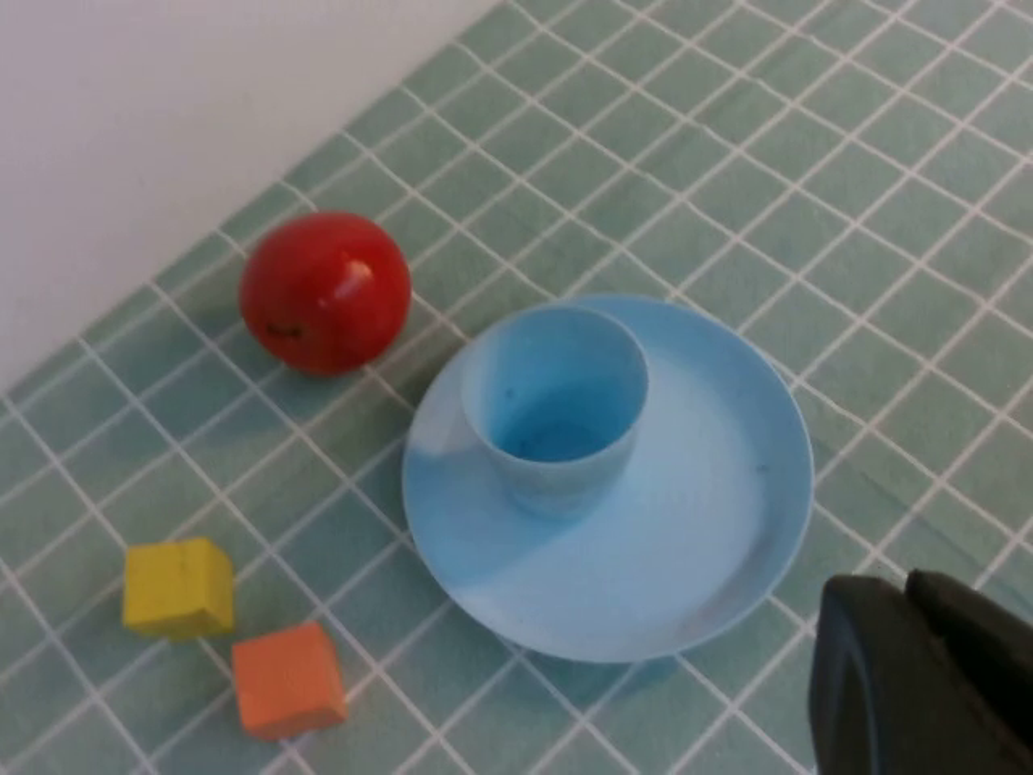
Q1. The orange block at (288, 680) less wide than 6 centimetres? Return a boolean.
A1. True

Q2. From the camera, how far is the orange block at (288, 680)? I need it in cm. Write numbers in words.
A2. Forty centimetres.

Q3. Kindly provide the distance between the yellow block at (179, 586) and the plate at (702, 502). I need it in cm. Write numbers in words.
A3. Twenty-three centimetres.

